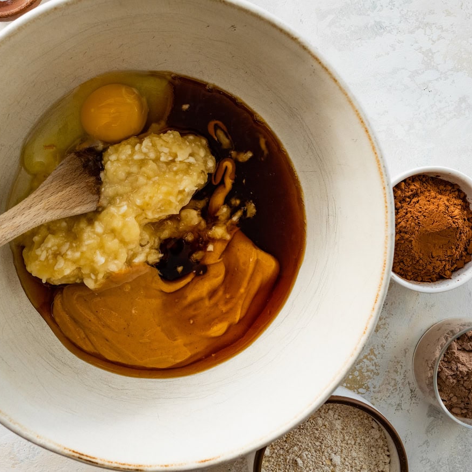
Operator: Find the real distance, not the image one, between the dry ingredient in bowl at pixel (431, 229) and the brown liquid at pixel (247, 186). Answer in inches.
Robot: That's roughly 4.3 inches.
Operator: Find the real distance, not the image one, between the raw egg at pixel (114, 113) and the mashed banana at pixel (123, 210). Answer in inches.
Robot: That's roughly 2.2 inches.
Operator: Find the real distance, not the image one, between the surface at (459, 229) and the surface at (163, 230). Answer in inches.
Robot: That's roughly 6.9 inches.
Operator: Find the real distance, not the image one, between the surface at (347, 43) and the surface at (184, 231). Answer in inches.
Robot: That's roughly 6.0 inches.
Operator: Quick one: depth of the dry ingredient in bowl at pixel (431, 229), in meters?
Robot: 0.385 meters or so.
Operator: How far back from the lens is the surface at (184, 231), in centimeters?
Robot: Roughly 38.6 centimeters from the viewpoint.
